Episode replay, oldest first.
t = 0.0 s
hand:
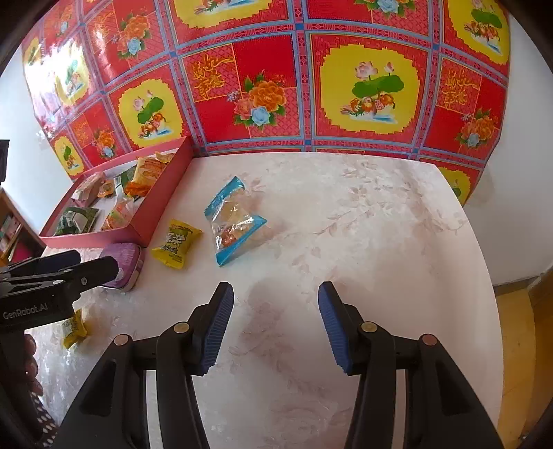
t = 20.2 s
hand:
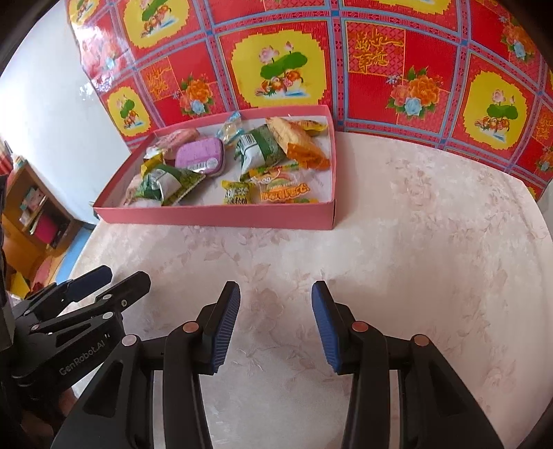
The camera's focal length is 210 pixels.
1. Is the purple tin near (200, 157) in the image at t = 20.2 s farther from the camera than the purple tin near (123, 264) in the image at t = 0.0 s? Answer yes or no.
yes
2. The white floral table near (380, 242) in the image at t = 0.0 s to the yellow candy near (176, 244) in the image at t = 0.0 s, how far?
~6.3 inches
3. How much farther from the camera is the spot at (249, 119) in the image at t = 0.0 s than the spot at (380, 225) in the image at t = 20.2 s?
3.0 inches
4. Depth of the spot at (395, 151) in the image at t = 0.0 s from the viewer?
~9.1 inches
